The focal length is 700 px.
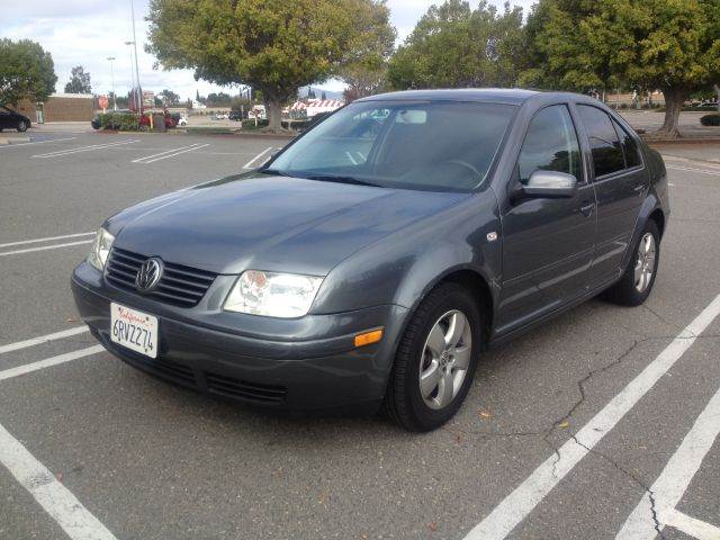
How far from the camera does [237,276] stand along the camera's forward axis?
108 inches

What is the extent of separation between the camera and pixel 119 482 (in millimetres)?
2754

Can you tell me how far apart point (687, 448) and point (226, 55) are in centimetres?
3132

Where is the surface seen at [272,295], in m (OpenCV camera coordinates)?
(-0.34, 0.10, 2.71)

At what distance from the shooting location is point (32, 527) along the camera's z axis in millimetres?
2459

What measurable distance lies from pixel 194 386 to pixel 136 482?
43 centimetres

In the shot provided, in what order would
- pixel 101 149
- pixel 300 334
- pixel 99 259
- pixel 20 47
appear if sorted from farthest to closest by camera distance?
pixel 20 47
pixel 101 149
pixel 99 259
pixel 300 334

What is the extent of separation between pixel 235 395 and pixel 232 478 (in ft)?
1.10

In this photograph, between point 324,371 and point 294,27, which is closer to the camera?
point 324,371

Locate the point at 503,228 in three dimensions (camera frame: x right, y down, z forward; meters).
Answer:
(0.71, -0.20, 3.45)

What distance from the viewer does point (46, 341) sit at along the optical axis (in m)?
4.29

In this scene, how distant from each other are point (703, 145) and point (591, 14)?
6.56 meters

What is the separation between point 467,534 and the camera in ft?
8.20

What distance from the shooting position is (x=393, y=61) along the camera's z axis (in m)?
43.1

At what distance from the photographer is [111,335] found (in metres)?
3.09

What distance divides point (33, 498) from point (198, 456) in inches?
25.4

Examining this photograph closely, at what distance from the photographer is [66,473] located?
2812 mm

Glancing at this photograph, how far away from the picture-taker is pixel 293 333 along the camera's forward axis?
263 centimetres

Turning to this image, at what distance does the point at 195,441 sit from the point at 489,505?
4.26ft

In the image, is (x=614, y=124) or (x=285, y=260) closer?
(x=285, y=260)

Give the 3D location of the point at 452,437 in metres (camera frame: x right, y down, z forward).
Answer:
(0.43, 0.77, 3.21)

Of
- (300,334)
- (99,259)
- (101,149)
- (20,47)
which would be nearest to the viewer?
(300,334)

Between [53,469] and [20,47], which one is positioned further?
[20,47]
